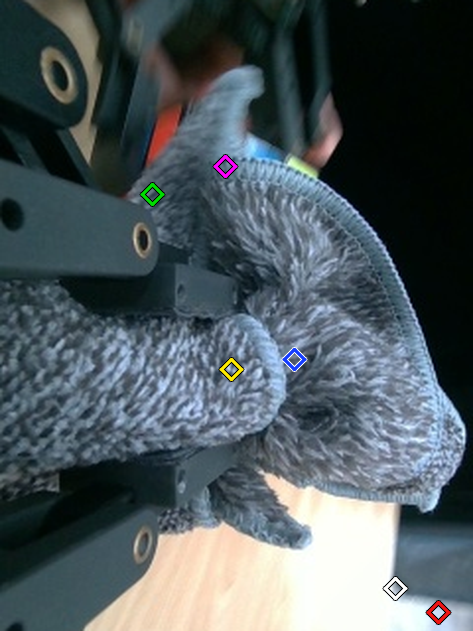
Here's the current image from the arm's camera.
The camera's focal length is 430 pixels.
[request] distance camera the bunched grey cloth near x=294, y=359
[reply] The depth of the bunched grey cloth near x=294, y=359 is 0.112 m.
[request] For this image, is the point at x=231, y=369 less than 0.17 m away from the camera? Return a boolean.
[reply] True
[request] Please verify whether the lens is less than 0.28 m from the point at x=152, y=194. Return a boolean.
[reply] True
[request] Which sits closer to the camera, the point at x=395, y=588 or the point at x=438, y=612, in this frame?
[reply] Measured from the camera, the closer of the point at x=395, y=588 and the point at x=438, y=612 is the point at x=395, y=588.
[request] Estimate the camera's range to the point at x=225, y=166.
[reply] From the viewpoint of this photo, the point at x=225, y=166 is 0.116 m away.
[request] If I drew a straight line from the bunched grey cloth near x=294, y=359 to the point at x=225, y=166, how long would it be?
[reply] A string stretched from the bunched grey cloth near x=294, y=359 to the point at x=225, y=166 would measure 0.055 m.
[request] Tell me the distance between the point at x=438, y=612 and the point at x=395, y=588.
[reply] The segment joining the point at x=438, y=612 and the point at x=395, y=588 has a length of 0.661 m.
